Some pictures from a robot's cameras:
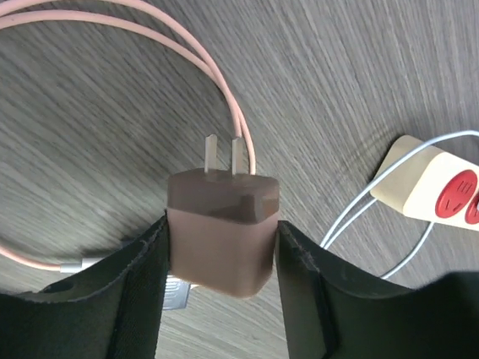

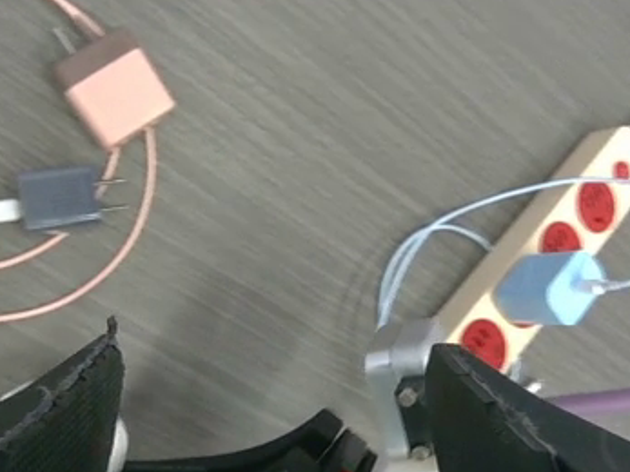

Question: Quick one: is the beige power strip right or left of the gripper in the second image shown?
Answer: right

